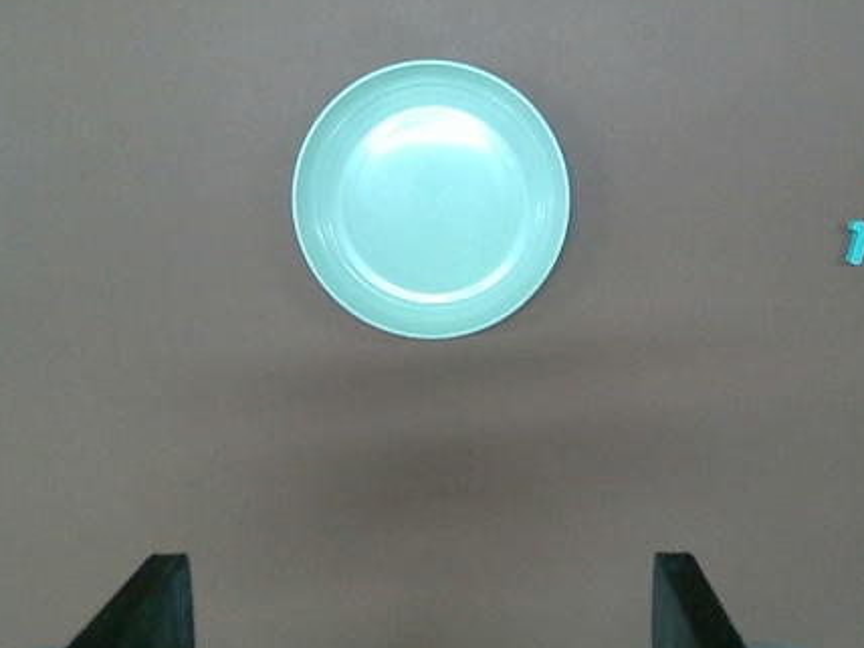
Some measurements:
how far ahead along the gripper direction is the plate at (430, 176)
42.0 centimetres.

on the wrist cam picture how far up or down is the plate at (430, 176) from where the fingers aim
You need 9.8 centimetres up.

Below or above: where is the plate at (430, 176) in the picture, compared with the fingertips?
In the picture, the plate at (430, 176) is above the fingertips.

